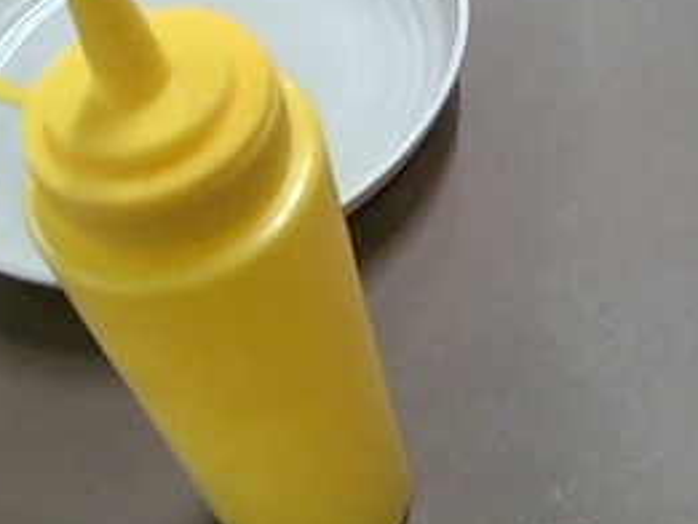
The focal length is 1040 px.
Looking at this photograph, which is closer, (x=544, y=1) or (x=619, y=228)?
(x=619, y=228)

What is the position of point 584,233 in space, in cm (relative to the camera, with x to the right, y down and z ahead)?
(6.7, -0.9, 30.1)

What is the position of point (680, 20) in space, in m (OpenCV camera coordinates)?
(0.110, -0.081, 0.344)

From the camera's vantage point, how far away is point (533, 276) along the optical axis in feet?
0.968

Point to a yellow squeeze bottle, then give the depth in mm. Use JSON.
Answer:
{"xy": [217, 311], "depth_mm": 149}

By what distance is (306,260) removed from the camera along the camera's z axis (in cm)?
15.6

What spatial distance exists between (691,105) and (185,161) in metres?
0.228

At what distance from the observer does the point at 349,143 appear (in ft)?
1.064

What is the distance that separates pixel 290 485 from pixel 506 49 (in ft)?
0.647

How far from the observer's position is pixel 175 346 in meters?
0.154

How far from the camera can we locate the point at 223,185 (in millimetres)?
137

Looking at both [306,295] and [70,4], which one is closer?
[70,4]

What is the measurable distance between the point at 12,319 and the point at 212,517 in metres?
0.096

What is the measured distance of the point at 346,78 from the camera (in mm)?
345

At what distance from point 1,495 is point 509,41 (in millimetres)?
214

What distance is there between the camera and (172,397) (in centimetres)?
16.9

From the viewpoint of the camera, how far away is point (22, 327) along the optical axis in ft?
1.027

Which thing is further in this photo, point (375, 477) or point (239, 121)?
point (375, 477)
